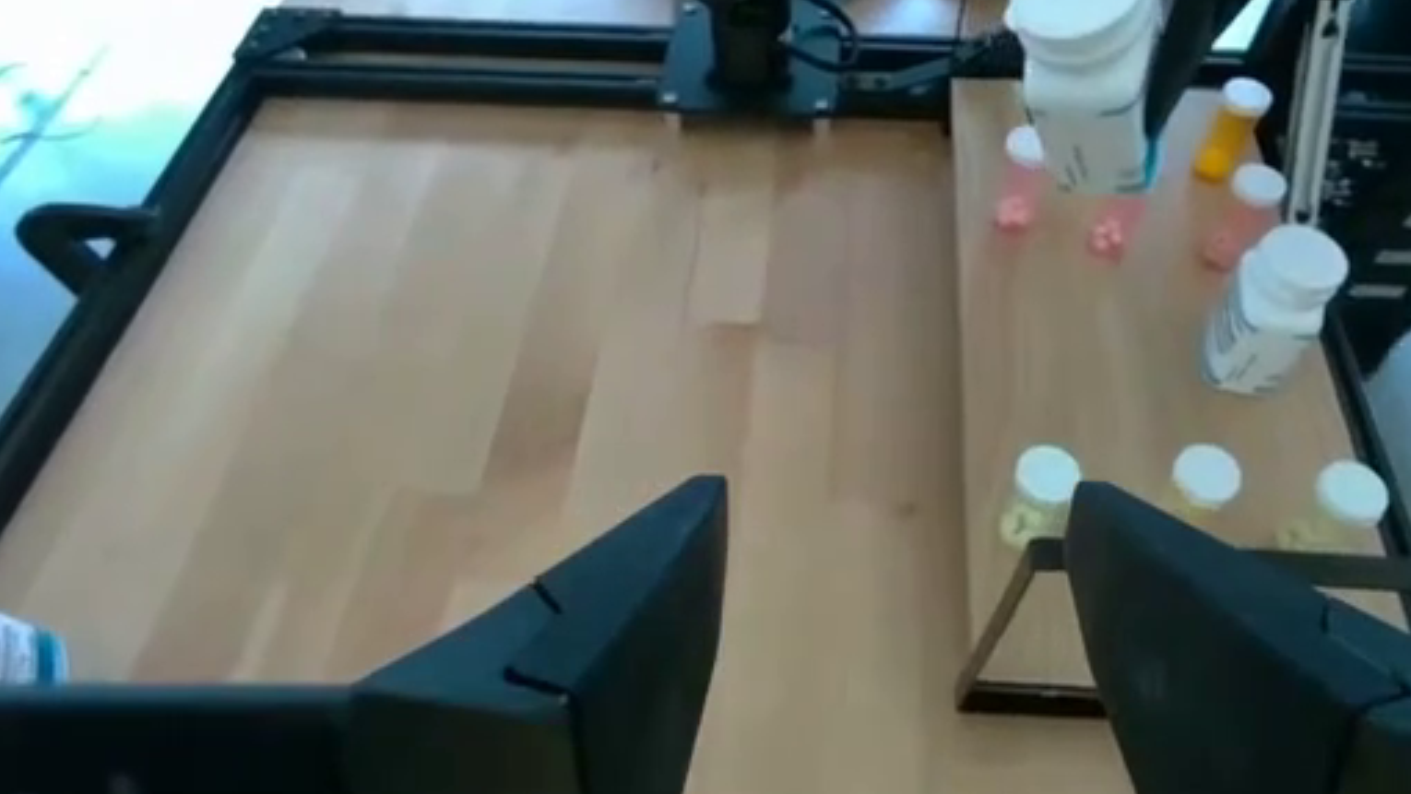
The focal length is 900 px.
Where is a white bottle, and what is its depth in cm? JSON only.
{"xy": [1265, 322], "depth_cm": 42.0}
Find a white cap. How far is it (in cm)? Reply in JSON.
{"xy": [1351, 488], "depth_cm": 37.3}
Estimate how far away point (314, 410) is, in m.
0.514
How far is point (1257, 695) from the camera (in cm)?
6.8
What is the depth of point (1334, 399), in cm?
46.4
